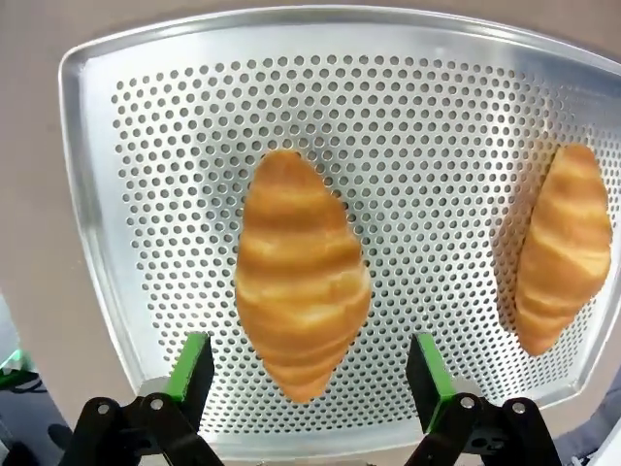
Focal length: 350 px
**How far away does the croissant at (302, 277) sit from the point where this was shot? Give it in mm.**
155 mm.

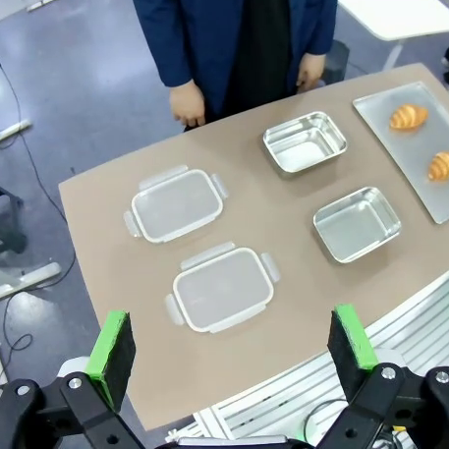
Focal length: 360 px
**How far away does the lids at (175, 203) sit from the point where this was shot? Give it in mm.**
782 mm.

